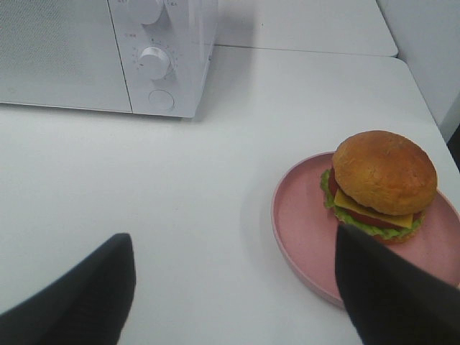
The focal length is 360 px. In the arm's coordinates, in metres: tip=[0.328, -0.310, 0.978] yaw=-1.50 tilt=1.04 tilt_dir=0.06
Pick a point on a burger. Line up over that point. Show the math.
Burger: at (382, 182)
Where the gripper would land: below the image
Offset right in the image: about 0.154 m
Offset up in the image: about 0.162 m
Image right, in the arm's axes = (cos(yaw), sin(yaw)) = (cos(-1.50), sin(-1.50)) = (0.071, -0.997)
Image up, in the arm's axes = (-sin(yaw), cos(yaw)) = (0.997, 0.071)
Move = offset right * image right + offset up * image up = 0.154 * (0.071, -0.997) + 0.162 * (0.997, 0.071) = (0.172, -0.142) m
Goal = tip + move = (0.328, -0.310) + (0.172, -0.142) = (0.500, -0.452) m
Length of the move = sqrt(0.172^2 + (-0.142)^2) = 0.223 m
Already lined up (within 0.02 m)? 0.223 >= 0.02, so no
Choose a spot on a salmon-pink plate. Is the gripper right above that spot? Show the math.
Salmon-pink plate: at (305, 230)
Where the gripper would land: below the image
Offset right in the image: about 0.094 m
Offset up in the image: about 0.152 m
Image right, in the arm's axes = (cos(yaw), sin(yaw)) = (cos(-1.50), sin(-1.50)) = (0.071, -0.997)
Image up, in the arm's axes = (-sin(yaw), cos(yaw)) = (0.997, 0.071)
Move = offset right * image right + offset up * image up = 0.094 * (0.071, -0.997) + 0.152 * (0.997, 0.071) = (0.158, -0.083) m
Goal = tip + move = (0.328, -0.310) + (0.158, -0.083) = (0.486, -0.393) m
Length of the move = sqrt(0.158^2 + (-0.083)^2) = 0.178 m
Lined up (within 0.02 m)? 0.178 >= 0.02, so no
